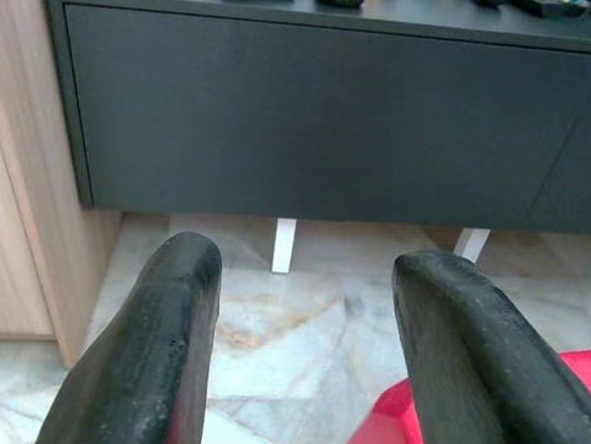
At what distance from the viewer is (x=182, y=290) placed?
0.074 m

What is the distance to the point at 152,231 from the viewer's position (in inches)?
43.58

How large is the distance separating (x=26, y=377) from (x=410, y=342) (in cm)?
85.5

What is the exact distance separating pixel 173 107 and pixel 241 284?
1.399 feet

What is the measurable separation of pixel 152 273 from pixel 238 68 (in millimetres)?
657

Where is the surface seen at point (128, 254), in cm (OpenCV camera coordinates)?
(-35.6, 6.9, 103.7)

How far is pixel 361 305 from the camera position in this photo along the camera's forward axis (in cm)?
101.6

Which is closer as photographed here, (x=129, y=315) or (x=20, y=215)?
(x=129, y=315)

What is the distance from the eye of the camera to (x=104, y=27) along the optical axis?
63.8cm

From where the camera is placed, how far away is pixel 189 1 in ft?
2.088

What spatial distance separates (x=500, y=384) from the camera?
2.43 inches

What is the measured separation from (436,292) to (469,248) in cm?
101.5

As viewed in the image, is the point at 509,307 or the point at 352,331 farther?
the point at 352,331

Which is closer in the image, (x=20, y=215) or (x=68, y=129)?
(x=20, y=215)

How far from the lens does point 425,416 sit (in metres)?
0.088

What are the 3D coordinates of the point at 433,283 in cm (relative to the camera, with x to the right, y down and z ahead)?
(2.3, 1.0, 8.4)

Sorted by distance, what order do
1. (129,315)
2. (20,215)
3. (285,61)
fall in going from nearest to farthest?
(129,315) < (20,215) < (285,61)

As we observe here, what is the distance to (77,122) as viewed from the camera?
71.2 centimetres

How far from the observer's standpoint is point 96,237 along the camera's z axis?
896mm

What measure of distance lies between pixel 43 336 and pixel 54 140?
1.018 feet

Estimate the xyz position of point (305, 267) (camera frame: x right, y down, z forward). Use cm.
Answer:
(2.0, 10.0, 108.3)

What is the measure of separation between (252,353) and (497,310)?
85.2 centimetres

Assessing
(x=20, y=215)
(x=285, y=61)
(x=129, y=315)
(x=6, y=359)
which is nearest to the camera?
(x=129, y=315)
